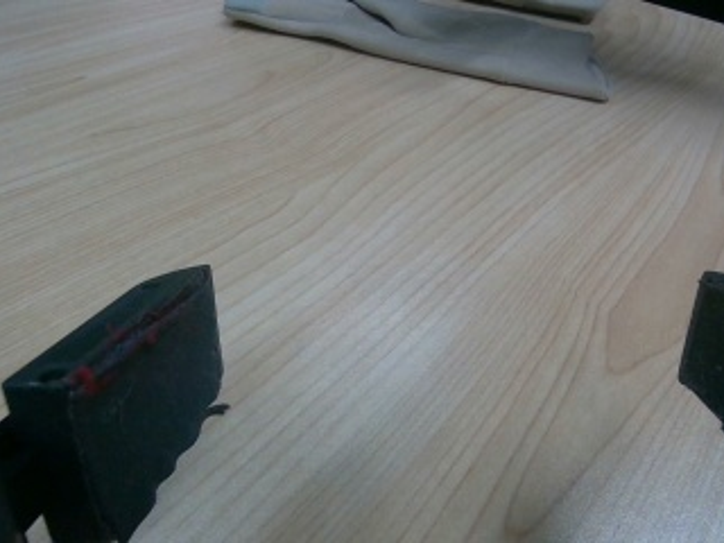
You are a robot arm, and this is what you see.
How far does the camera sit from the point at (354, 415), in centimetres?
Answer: Approximately 13.1 cm.
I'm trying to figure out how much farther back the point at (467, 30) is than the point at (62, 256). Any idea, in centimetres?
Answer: Approximately 14.0 cm.
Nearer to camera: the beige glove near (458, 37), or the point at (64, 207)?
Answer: The point at (64, 207).
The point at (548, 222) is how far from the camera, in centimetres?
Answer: Approximately 18.8 cm.
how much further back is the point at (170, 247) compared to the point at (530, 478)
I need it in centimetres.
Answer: Approximately 5.9 cm.
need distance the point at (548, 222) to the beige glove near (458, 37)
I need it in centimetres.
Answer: Approximately 17.9 cm.
